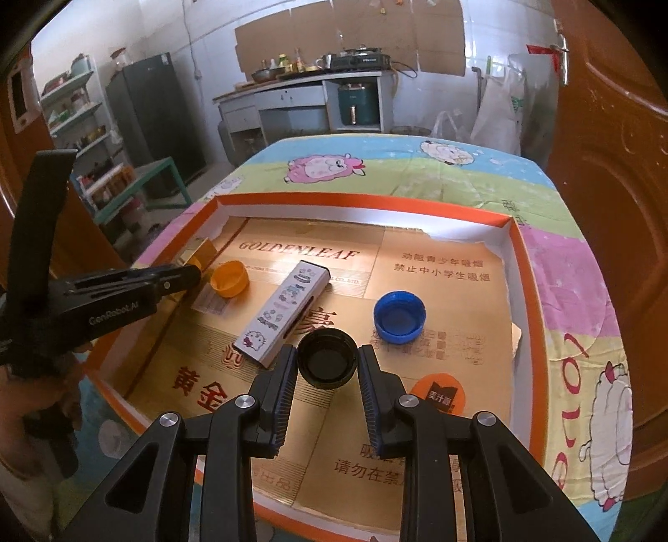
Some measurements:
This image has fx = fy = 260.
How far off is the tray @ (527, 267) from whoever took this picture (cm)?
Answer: About 13.6 cm
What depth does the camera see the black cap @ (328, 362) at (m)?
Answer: About 0.122 m
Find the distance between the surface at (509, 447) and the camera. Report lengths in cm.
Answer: About 4.9 cm
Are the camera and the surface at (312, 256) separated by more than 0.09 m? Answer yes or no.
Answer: Yes
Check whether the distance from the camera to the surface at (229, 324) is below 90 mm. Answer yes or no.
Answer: No
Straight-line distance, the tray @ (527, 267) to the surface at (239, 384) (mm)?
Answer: About 203 mm
